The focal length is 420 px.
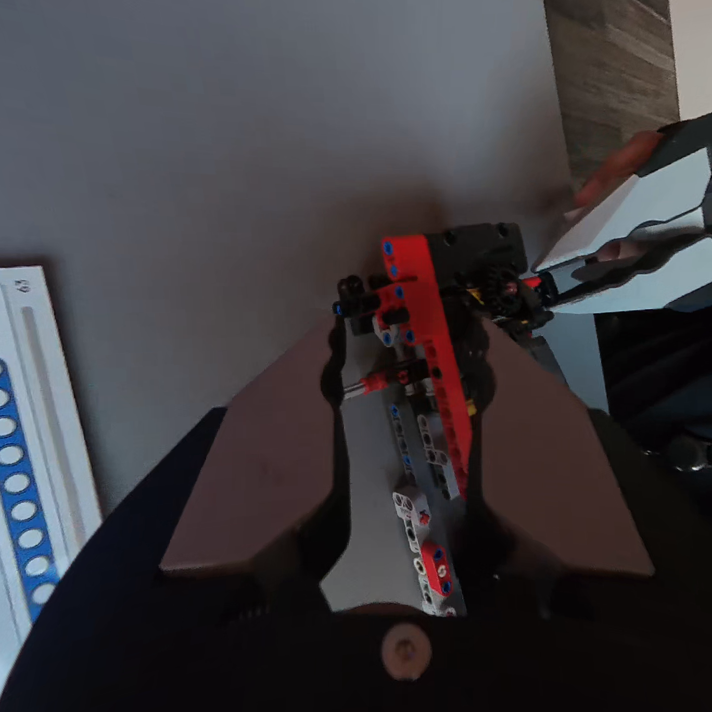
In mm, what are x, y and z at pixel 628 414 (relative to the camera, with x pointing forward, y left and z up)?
(371, -264, -55)

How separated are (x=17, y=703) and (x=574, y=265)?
1.031ft

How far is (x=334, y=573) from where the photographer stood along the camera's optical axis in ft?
0.582

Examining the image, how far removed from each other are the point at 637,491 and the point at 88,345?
154 mm

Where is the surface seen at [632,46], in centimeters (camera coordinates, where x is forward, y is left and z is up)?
(169.9, -122.0, 136.6)

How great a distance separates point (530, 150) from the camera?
0.835 ft

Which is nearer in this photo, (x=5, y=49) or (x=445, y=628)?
(x=445, y=628)

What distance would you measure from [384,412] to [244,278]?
8.3 cm

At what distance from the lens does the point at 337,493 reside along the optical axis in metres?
0.075

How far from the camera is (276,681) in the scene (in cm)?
4.9

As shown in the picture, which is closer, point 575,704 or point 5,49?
point 575,704

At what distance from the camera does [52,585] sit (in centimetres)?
13.3

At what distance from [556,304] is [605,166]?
10.0 centimetres

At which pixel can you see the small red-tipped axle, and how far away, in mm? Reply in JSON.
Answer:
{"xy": [370, 385], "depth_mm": 171}

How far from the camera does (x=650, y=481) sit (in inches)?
2.72

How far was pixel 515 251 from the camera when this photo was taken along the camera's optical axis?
173 mm

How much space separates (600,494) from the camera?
68 millimetres
